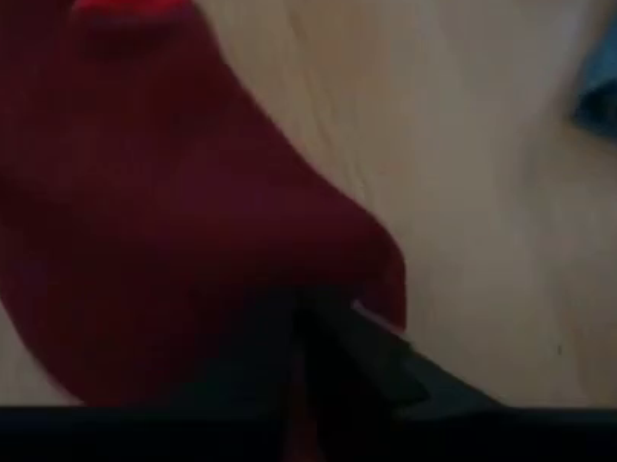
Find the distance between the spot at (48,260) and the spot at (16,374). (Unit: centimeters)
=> 2.6 centimeters
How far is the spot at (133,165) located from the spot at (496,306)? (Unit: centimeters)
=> 9.4 centimeters
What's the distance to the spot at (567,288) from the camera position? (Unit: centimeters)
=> 12.7 centimeters
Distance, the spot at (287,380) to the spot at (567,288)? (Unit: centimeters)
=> 8.8 centimeters
